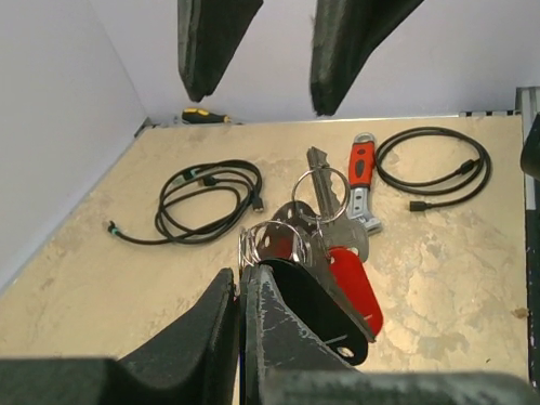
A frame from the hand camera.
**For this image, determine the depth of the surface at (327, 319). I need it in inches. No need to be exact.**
Depth: 6 inches.

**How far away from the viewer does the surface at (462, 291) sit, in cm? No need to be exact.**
The surface at (462, 291) sits about 49 centimeters away.

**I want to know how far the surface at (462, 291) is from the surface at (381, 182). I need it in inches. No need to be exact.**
Close to 8 inches.

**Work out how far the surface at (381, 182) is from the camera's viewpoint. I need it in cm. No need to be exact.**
66 centimeters.

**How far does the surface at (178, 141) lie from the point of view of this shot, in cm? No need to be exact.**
It's roughly 91 centimeters from the lens.

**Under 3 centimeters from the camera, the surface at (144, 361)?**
no

